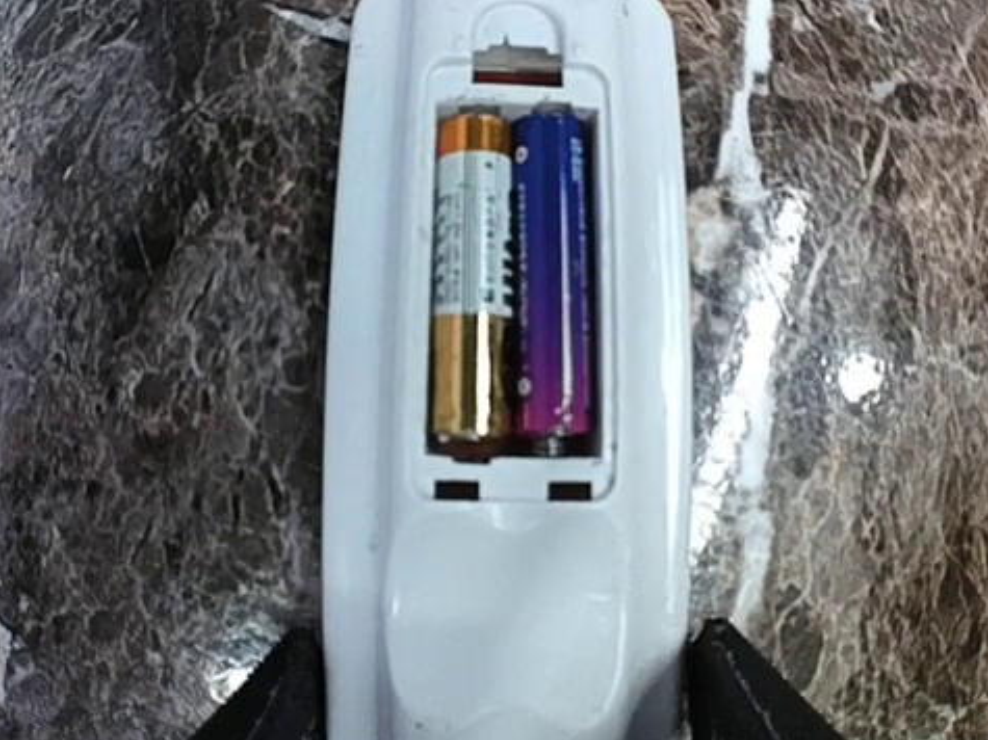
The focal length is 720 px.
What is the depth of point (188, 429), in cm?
10.2
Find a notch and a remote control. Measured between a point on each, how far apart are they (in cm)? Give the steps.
Notch: at (512, 42), depth ≈ 9.6 cm
Remote control: at (508, 614), depth ≈ 7.9 cm
Gap in the image plane ≈ 7.3 cm
Depth gap = 9.6 − 7.9 = 1.7 cm
Distance = √(gap in the image plane² + depth gap²) = √(7.3² + 1.7²) = 7.5 cm
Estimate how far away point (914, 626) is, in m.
0.100
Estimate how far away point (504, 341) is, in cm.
8.9
